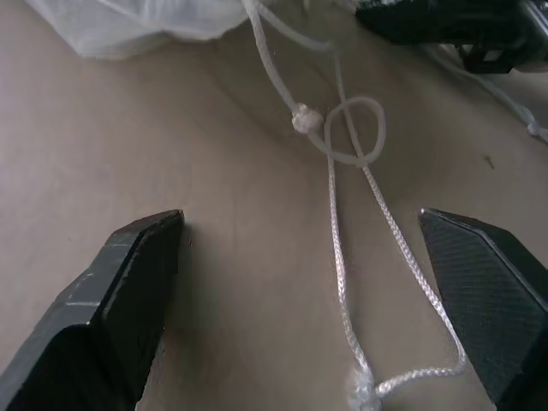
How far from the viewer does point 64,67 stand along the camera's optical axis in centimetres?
11.3

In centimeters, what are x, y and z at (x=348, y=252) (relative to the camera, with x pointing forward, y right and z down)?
(11.3, 2.5, 1.5)

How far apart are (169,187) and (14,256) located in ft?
0.142

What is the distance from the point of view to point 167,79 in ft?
0.402

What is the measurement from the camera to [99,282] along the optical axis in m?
0.062

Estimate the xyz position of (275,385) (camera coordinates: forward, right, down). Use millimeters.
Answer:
(86, 0, 46)

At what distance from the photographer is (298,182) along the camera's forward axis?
12.1 cm

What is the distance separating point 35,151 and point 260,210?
0.069 meters

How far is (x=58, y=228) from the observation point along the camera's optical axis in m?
0.090

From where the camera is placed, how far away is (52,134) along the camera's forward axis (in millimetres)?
101

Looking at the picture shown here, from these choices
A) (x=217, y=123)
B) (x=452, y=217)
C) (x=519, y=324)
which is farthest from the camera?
(x=217, y=123)

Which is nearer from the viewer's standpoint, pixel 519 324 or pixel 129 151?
pixel 519 324

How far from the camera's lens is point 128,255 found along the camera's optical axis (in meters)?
0.068

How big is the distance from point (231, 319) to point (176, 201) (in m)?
0.039

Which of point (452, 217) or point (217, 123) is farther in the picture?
point (217, 123)

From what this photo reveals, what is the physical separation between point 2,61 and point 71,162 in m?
0.043

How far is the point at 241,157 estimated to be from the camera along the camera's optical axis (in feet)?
0.389
